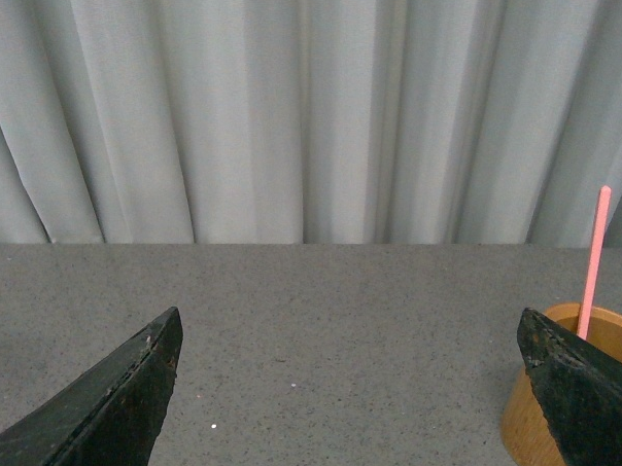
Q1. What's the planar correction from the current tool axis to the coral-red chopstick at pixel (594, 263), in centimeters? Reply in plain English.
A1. The gripper should go 21.2 cm to the right and 11.1 cm down.

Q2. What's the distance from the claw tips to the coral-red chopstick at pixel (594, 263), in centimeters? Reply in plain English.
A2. My estimate: 29.9 cm.

